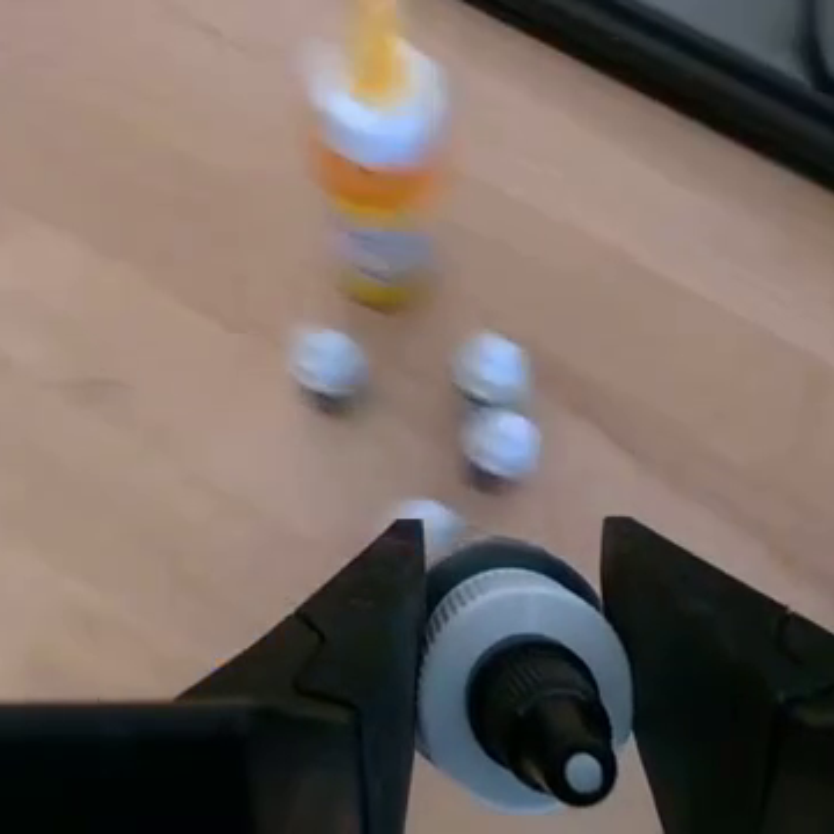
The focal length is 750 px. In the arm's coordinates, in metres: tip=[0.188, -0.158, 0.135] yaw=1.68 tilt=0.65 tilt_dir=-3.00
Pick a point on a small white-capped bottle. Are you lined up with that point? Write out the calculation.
Small white-capped bottle: at (508, 661)
Where the gripper would land, going straight down: (509, 548)
Offset right in the picture ≈ -0.002 m
Offset up in the picture ≈ -0.015 m
Picture right, in the arm's axes = (cos(yaw), sin(yaw)) = (cos(1.68), sin(1.68)) = (-0.109, 0.994)
Picture up, in the arm's axes = (-sin(yaw), cos(yaw)) = (-0.994, -0.109)
Move = offset right × picture right + offset up × picture up = -0.002 × (-0.109, 0.994) + (-0.015) × (-0.994, -0.109) = (0.015, 0.000) m
Goal = tip + move = (0.188, -0.158) + (0.015, 0.000) = (0.203, -0.158) m
Distance to move = √(0.015² + 0.000²) = 0.015 m
Lined up (within 0.02 m)? 0.015 < 0.02, so yes
